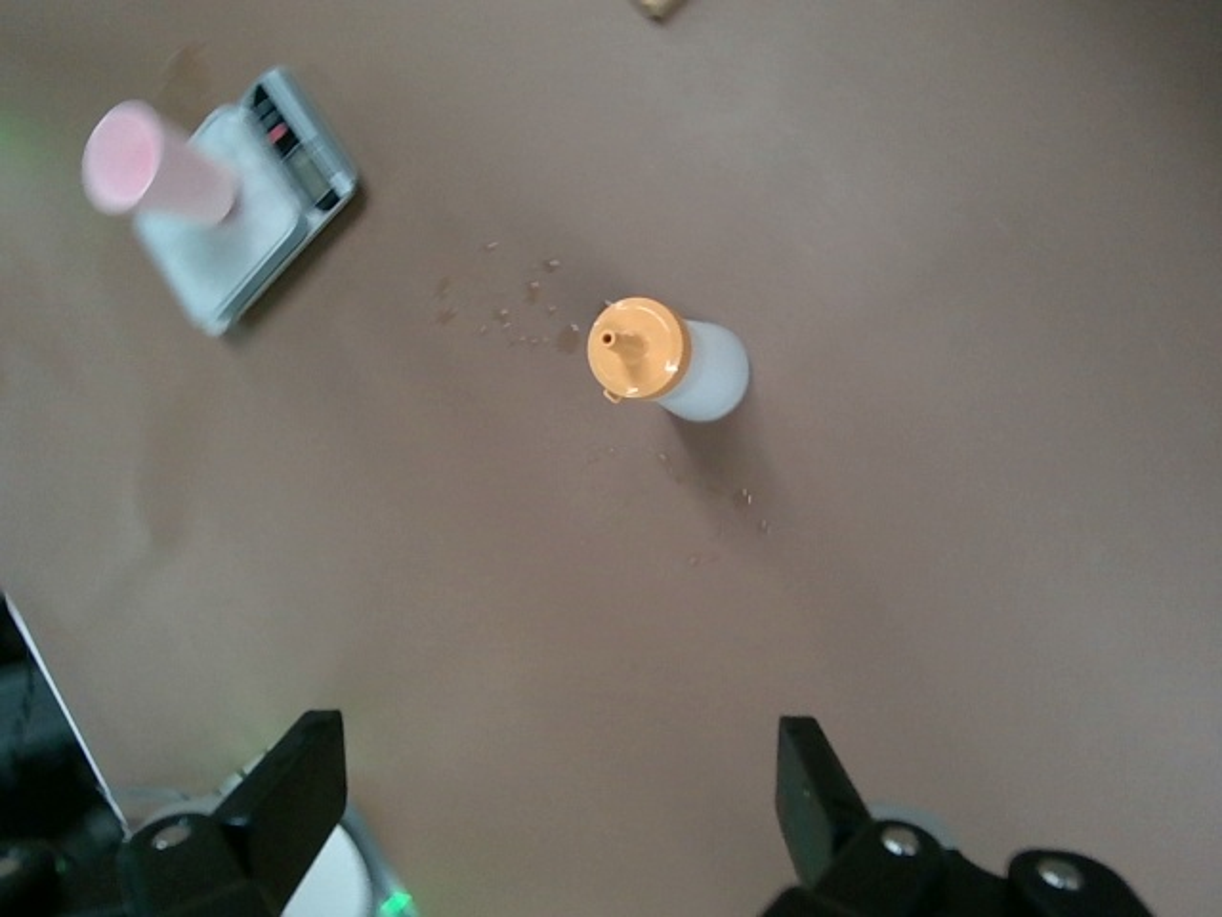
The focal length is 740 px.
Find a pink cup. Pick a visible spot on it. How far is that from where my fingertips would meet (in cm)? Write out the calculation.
Where the fingertips would meet: pixel (567, 731), depth ≈ 16.4 cm
Pink cup: pixel (142, 163), depth ≈ 55.6 cm
Ahead = object depth - fingertip depth = 55.6 - 16.4 = 39.2 cm
Right of the fingertips ≈ -34.9 cm
Down from the fingertips ≈ -28.7 cm
Straight-line distance = sqrt(ahead^2 + right^2 + down^2) = sqrt(39.2^2 + (-34.9)^2 + (-28.7)^2) = 59.8 cm
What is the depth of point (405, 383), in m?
0.627
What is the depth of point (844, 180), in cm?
50.5
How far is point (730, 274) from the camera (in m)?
0.534
